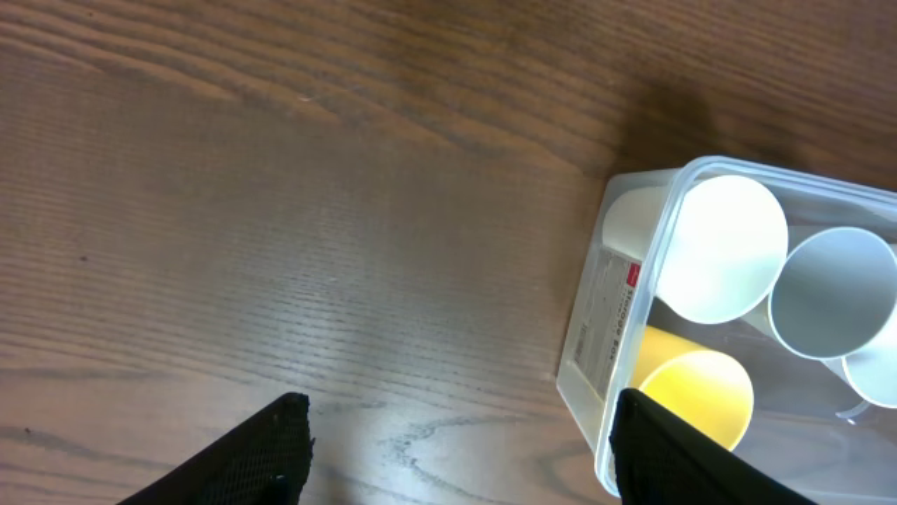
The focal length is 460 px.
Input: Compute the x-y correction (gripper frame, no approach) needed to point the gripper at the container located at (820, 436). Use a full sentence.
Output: For a straight-on approach to the container located at (820, 436), shift the end effector 0.312m to the right and 0.234m down.
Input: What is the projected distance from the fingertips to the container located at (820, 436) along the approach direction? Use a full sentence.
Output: In the pointing direction, the distance still to close between the jaws and the container located at (820, 436) is 0.204m.
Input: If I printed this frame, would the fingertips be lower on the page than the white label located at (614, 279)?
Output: Yes.
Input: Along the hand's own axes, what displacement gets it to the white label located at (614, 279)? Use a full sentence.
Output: In the tool frame, the offset from the fingertips to the white label located at (614, 279) is 0.094m to the right, 0.056m down and 0.157m forward.
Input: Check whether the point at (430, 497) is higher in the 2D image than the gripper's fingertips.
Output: No.
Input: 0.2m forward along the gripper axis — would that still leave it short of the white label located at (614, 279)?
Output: no
